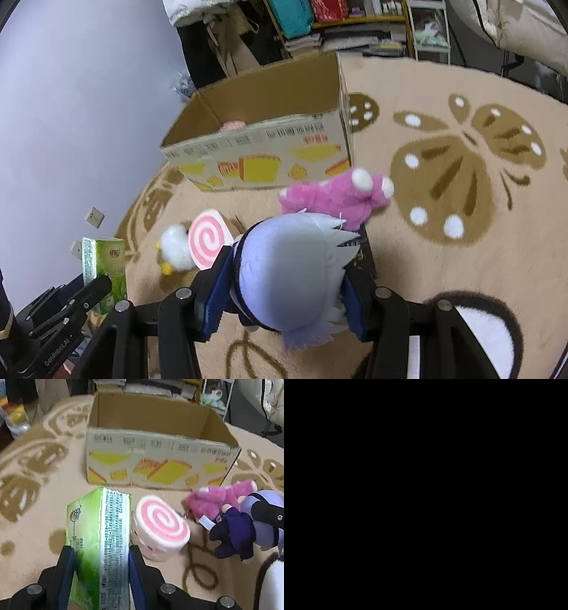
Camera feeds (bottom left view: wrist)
Question: Which of the pink swirl cushion seen at 159,530 and the spot at pixel 165,452 is the camera farther from?
Answer: spot at pixel 165,452

Question: Checking: how far is the green tissue pack seen at 98,547 from my camera right now? I need it in metres. Just the number.
Answer: 0.100

Question: Determine whether the spot at pixel 8,514 is positioned at a distance of less than 0.13 m from the camera.
Answer: No

Question: How much distance separates the camera from the pink plush seen at 216,499? I need it in metres. Just the number.
Answer: 0.289

Question: is the spot at pixel 185,573 nearer to camera compared to the spot at pixel 35,396
Answer: Yes

